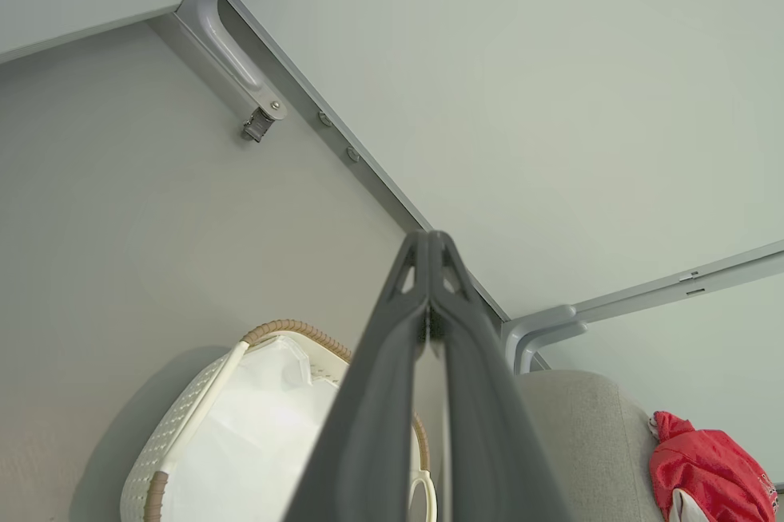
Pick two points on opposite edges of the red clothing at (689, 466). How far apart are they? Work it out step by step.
Actual size ~ 16.6 cm
Edge pixels: (649, 466), (761, 466)
Apparent size = 761 - 649 = 112 px
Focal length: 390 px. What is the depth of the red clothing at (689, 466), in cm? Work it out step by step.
Depth = focal length * actual size / apparent size = 390 * 16.6 / 112 = 57.8 cm
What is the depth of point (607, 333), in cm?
99.3
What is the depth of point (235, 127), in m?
0.69
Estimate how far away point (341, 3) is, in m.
0.66
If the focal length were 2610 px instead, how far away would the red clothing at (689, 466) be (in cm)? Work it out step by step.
Depth = focal length * actual size / apparent size = 2610 * 16.6 / 112 = 386.8 cm
